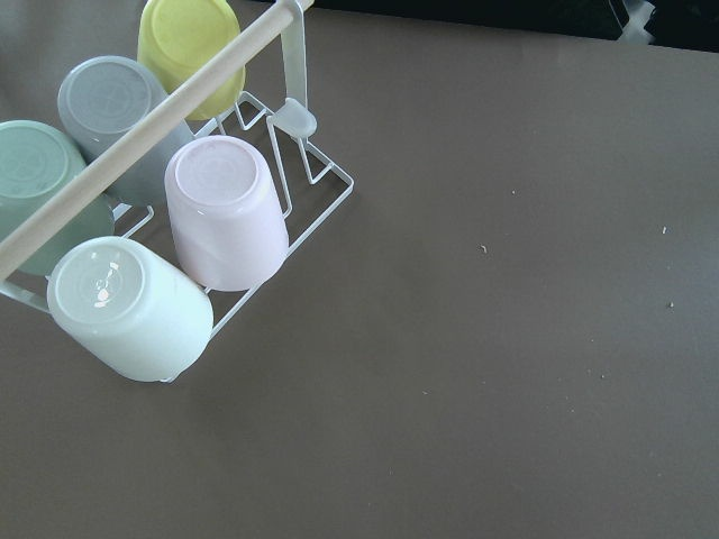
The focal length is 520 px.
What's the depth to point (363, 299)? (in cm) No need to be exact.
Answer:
44 centimetres
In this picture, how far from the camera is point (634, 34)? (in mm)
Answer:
556 millimetres
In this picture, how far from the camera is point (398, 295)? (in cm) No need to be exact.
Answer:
44 centimetres
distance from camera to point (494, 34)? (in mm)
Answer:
519 millimetres
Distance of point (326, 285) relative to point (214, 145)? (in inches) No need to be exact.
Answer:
7 inches
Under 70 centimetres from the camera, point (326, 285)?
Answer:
yes
